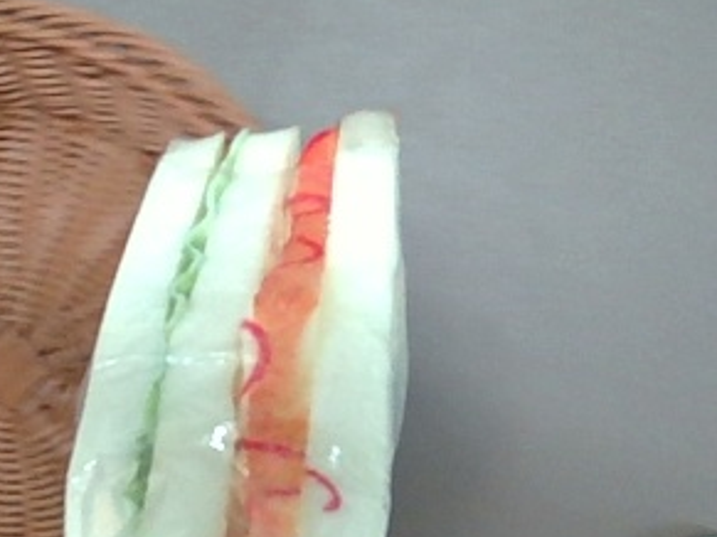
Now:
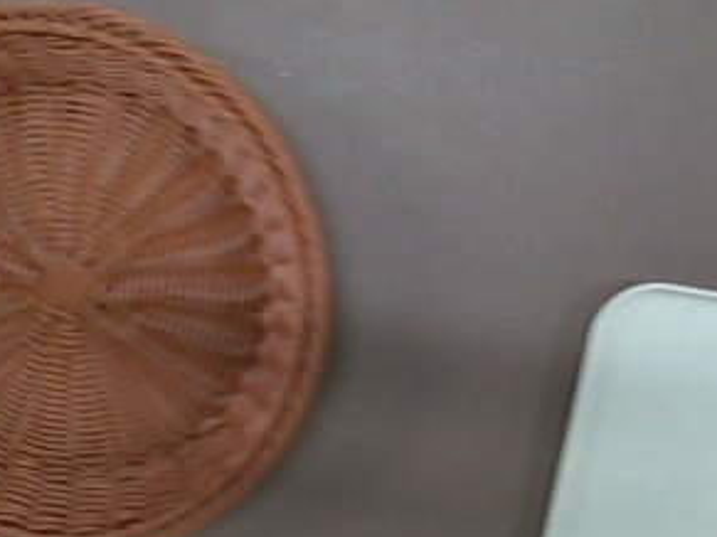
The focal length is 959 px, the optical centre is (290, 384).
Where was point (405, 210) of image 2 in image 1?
[458, 379]
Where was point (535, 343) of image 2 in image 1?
out of view
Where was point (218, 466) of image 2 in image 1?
out of view
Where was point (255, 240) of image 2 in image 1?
hidden
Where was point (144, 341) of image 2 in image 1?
hidden
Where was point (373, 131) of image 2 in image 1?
[442, 274]
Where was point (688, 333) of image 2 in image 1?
out of view
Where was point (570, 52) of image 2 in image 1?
[705, 241]
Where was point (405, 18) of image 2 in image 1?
[516, 147]
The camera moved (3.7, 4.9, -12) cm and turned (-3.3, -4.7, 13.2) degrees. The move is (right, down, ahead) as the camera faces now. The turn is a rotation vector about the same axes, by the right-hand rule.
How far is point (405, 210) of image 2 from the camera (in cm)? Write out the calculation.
In image 1: (458, 379)
Lens distortion: small
Without the rotation = (458, 379) rotated by (3.3, 4.7, -13.2) degrees = (528, 275)
Shift in x = 528 - 405 = 123 px
Pixels from centre = 528 - 290 = 238 px
Depth = (focal length * move right - pixels from centre * move ahead) / shift = (959 * 3.7 - 238 * (-12)) / 123 = (3548.3 - (-2856)) / 123 = 6404.3 / 123 = 52.1 cm
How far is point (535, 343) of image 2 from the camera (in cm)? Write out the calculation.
In image 1: out of view, so can't triangulate
Depth: about 53.5 cm
